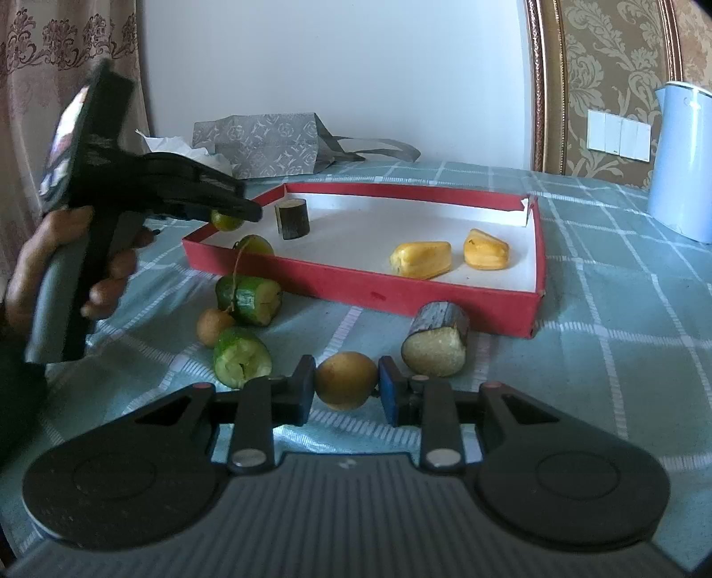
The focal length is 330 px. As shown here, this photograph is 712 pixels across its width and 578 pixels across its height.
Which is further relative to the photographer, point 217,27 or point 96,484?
point 217,27

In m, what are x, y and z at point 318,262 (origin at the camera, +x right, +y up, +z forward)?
(-0.025, 0.018, 0.303)

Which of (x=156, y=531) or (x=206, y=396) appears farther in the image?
(x=206, y=396)

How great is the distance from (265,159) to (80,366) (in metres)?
0.502

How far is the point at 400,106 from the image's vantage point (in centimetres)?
74.5

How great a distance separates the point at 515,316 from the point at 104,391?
276 mm

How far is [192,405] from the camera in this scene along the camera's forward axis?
7.4cm

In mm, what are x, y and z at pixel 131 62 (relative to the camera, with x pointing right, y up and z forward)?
(-808, 829, 842)

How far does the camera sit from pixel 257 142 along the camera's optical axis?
23.17 inches

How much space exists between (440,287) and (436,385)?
11.4cm

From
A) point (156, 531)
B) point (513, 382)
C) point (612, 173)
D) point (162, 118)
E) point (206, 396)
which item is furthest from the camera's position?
point (162, 118)

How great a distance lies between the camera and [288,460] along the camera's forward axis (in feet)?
0.182

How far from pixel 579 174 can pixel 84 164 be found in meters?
0.822

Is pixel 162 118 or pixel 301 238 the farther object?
pixel 162 118

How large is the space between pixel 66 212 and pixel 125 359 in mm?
121

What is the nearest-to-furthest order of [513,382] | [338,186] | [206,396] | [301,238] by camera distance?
[206,396] → [513,382] → [301,238] → [338,186]

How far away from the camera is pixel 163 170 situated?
0.572 ft

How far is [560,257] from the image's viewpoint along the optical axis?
27.2cm

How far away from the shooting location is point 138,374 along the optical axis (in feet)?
0.630

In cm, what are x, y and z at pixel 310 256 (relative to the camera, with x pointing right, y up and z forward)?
(-3.3, 2.4, 31.4)

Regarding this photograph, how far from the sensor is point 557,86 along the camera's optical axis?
1.638 ft

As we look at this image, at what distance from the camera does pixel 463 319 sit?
172 millimetres

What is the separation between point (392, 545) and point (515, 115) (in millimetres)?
856
